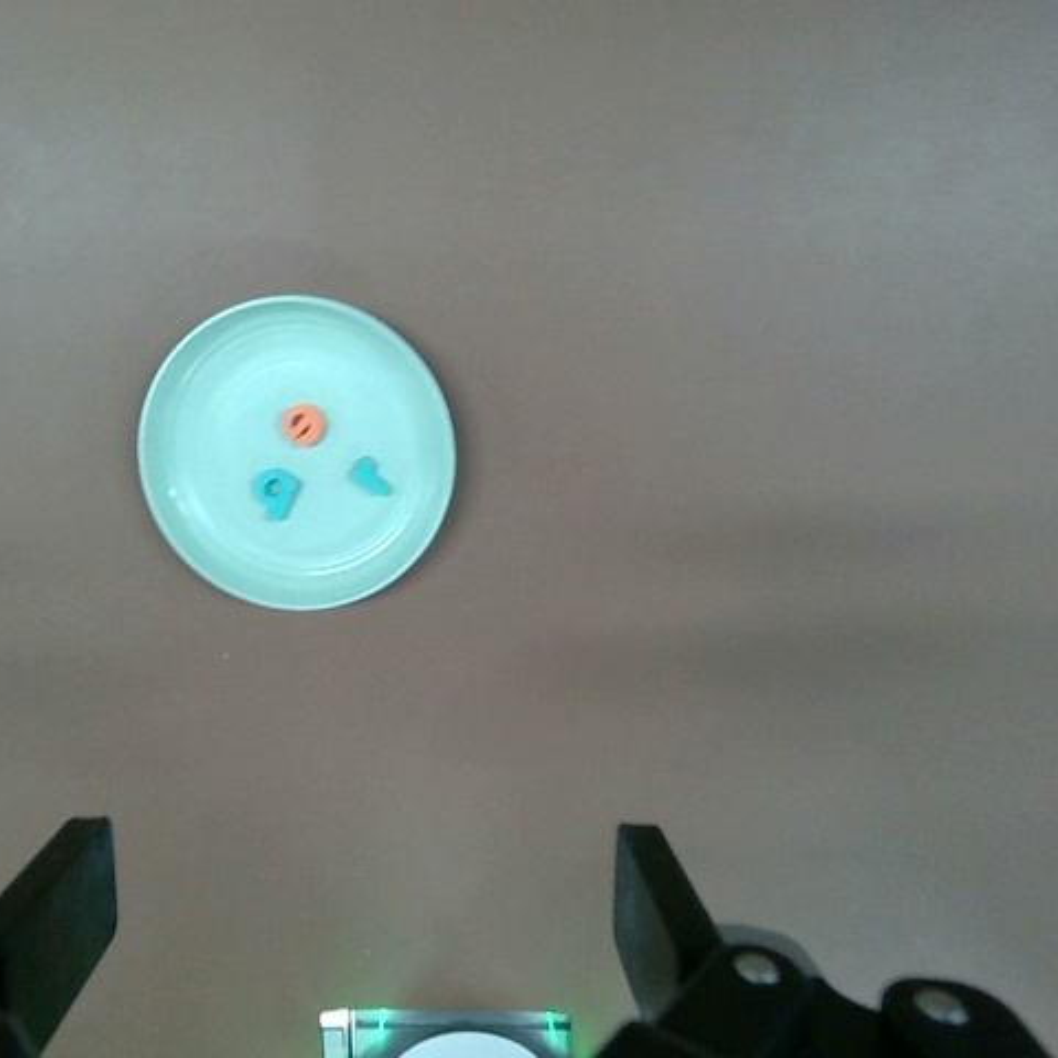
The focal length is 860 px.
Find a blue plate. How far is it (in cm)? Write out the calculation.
Location: (287, 523)
Opposite edges: (139, 452), (455, 452)
Span in pixels = 455 - 139 = 316 px
Physical span ≈ 19.9 cm
Distance = focal length × physical span / span in pixels = 860 × 19.9 / 316 = 54.2 cm
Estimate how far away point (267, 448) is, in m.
0.555
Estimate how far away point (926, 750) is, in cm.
60.1
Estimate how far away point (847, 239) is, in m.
0.520
